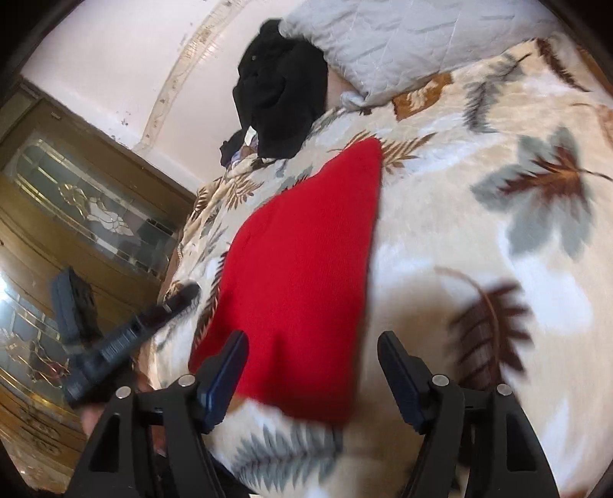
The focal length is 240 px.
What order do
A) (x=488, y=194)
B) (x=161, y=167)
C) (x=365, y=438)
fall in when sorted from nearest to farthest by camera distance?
(x=365, y=438) < (x=488, y=194) < (x=161, y=167)

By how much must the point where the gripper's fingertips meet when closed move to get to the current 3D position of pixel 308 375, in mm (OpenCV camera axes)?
(-3, 41, 31)

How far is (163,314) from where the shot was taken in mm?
163

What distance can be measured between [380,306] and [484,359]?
9.0 cm

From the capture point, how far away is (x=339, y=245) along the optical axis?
0.195 meters

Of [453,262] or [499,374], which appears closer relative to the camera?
[499,374]

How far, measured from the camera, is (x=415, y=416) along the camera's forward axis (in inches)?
2.51

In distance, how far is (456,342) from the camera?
0.123 meters

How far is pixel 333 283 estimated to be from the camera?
0.180 meters

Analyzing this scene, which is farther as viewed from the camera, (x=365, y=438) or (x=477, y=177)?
(x=477, y=177)

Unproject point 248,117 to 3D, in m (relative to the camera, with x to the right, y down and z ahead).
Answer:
(-0.209, -0.508, 0.649)

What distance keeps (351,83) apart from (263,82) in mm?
301

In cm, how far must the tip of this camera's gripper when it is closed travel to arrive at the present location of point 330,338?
4.1

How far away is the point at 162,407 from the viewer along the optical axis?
0.060m

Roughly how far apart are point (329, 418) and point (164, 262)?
1302mm

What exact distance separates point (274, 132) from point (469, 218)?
51.3 cm

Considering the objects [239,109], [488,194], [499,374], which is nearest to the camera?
[499,374]

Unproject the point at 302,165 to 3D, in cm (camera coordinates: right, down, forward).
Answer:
(-1.5, -19.5, 41.5)

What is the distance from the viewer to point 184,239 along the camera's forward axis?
0.748 m

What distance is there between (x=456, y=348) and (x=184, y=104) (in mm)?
1254

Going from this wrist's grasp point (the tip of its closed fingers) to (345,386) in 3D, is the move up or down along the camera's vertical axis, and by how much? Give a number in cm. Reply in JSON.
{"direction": "down", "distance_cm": 4.7}

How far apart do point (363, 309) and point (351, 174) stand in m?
0.139

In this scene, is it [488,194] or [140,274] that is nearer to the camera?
[488,194]

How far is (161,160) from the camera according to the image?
1.086 meters

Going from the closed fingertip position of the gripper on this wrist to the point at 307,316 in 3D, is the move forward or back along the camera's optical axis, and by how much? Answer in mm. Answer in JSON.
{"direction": "forward", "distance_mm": 47}

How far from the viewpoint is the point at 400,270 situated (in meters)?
0.179

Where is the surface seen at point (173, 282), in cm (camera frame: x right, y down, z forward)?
(-41.5, 4.0, 62.9)
